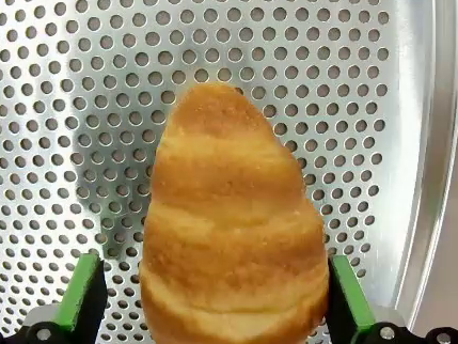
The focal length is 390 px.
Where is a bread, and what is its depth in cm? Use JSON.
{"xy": [234, 265], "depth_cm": 10.7}
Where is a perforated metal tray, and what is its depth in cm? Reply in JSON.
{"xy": [44, 24], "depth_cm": 12.3}
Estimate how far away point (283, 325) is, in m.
0.110
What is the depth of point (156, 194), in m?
0.116
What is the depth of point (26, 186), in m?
0.142
